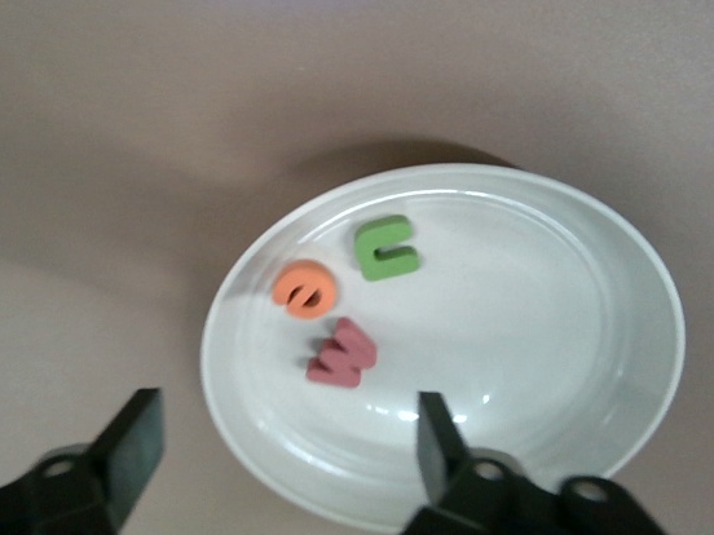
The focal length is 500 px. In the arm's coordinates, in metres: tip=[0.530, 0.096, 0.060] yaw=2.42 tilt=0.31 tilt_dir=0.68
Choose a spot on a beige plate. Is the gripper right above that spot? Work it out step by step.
Beige plate: at (582, 303)
Going straight down, the gripper lands at: (306, 312)
Gap right in the image ≈ 0.118 m
Gap up in the image ≈ 0.004 m
Image right, in the arm's axes = (cos(yaw), sin(yaw)) = (cos(2.42), sin(2.42)) = (-0.751, 0.661)
Image up, in the arm's axes = (-sin(yaw), cos(yaw)) = (-0.661, -0.751)
Move = gap right × image right + gap up × image up = 0.118 × (-0.751, 0.661) + 0.004 × (-0.661, -0.751) = (-0.091, 0.075) m
Goal = tip + move = (0.530, 0.096) + (-0.091, 0.075) = (0.439, 0.171) m
Distance to move = √((-0.091)² + 0.075²) = 0.118 m
Lined up (within 0.02 m)? 0.118 ≥ 0.02, so no
